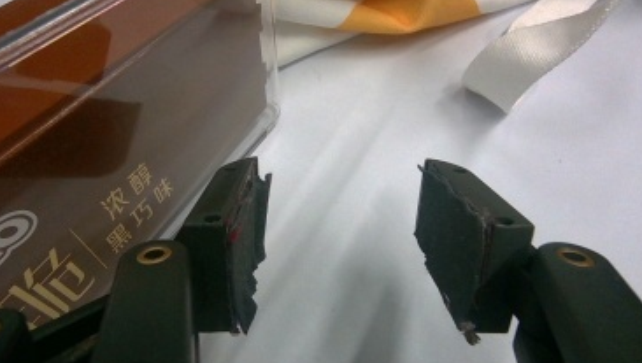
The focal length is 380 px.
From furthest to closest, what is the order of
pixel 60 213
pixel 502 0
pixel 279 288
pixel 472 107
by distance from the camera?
pixel 502 0 → pixel 472 107 → pixel 279 288 → pixel 60 213

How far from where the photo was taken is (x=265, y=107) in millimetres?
148

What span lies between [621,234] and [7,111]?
175mm

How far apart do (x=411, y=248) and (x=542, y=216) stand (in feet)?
0.163

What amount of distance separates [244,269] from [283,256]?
4.3cm

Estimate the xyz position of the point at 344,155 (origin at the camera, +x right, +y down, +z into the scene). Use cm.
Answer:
(0.9, -1.0, 14.9)

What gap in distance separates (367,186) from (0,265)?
0.350 ft

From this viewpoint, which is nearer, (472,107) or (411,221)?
(411,221)

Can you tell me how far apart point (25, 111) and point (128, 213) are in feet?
0.135

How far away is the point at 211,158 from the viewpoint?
0.128 metres

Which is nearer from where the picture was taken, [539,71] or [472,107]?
[539,71]

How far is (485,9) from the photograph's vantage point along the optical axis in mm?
195

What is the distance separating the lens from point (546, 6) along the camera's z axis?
20.8 centimetres

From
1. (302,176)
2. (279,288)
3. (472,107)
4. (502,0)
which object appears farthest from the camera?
(502,0)

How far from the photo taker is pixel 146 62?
88 millimetres

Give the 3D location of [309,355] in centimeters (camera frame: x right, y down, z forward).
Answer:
(-0.3, 4.8, 10.6)

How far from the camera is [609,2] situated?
11.2 centimetres

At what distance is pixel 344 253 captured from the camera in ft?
0.408

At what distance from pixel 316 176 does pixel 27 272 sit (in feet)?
0.299

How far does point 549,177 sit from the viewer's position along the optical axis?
146 millimetres

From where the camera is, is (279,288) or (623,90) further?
(623,90)

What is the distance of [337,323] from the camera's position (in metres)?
0.111

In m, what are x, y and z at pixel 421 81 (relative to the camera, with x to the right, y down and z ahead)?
(0.046, -0.046, 0.175)
